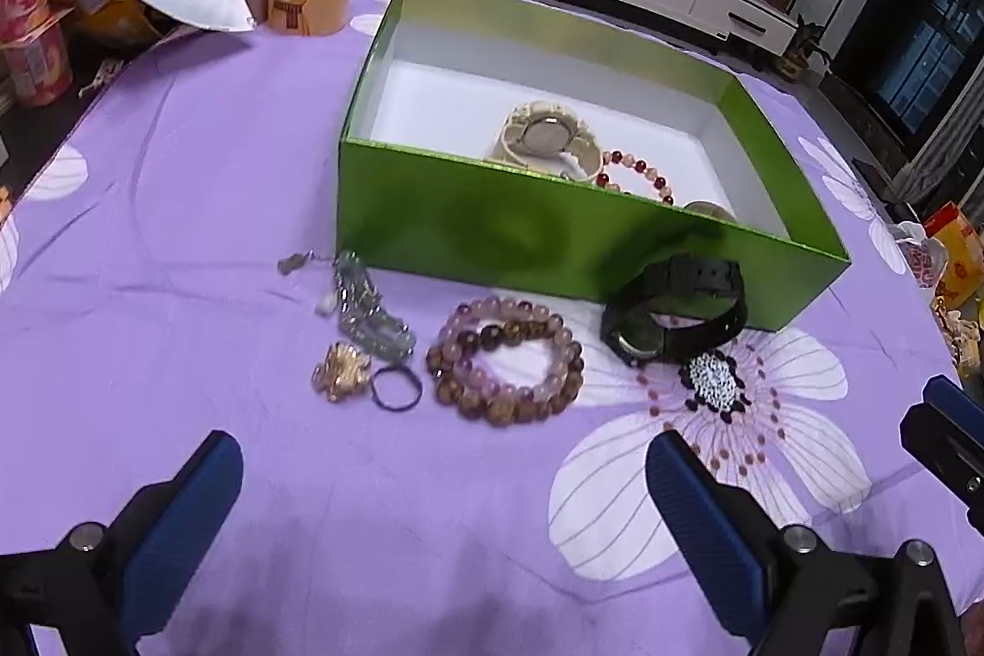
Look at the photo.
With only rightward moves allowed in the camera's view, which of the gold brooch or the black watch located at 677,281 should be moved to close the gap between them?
The gold brooch
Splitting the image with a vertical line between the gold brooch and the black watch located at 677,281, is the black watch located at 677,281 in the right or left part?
Right
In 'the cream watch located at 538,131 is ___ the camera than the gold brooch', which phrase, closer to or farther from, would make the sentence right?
Farther from
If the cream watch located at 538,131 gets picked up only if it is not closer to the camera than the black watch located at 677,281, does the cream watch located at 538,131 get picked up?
Yes
